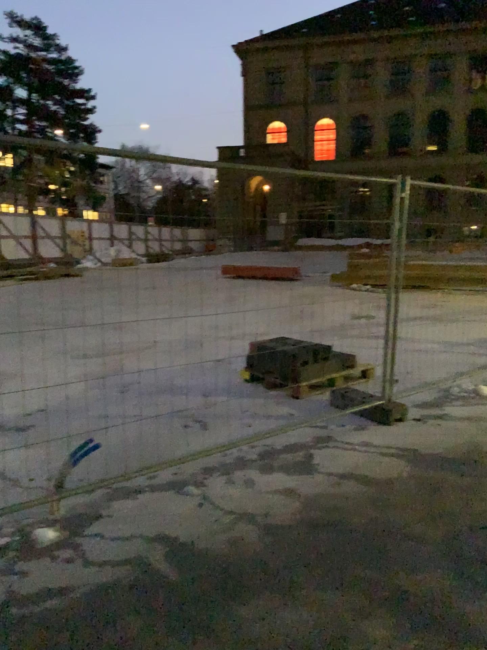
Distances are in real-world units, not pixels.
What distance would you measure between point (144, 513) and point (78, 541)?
1.30ft

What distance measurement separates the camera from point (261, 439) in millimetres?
4031

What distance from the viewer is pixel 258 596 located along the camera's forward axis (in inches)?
90.7

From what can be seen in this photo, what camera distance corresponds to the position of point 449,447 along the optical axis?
3943 mm

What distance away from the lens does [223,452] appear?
3785 millimetres

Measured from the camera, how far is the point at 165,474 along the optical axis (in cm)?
341

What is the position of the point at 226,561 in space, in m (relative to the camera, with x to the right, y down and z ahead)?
(-0.08, 1.15, 2.54)

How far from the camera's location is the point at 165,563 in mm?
2514

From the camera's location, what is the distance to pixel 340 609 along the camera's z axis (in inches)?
88.0

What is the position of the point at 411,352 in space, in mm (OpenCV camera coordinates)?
(1544, 321, 4922)

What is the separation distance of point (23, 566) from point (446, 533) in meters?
2.10

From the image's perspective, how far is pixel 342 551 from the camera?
8.67ft

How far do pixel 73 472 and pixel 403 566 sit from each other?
2041 millimetres

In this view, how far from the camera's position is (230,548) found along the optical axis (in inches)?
104

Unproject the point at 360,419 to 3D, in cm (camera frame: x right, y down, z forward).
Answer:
(98, 84, 448)

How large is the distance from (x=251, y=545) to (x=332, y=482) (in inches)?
34.6
